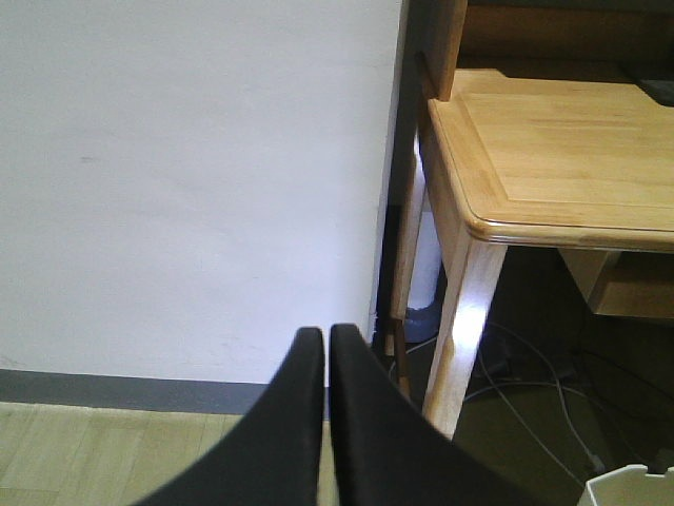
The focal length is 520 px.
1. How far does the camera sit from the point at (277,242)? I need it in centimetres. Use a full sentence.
The point at (277,242) appears at a camera distance of 87.9 centimetres.
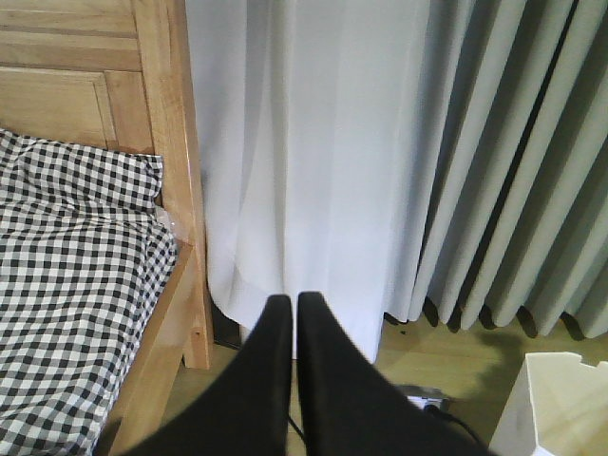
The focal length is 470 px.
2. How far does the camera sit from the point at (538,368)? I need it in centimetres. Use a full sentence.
The point at (538,368) appears at a camera distance of 69.9 centimetres.
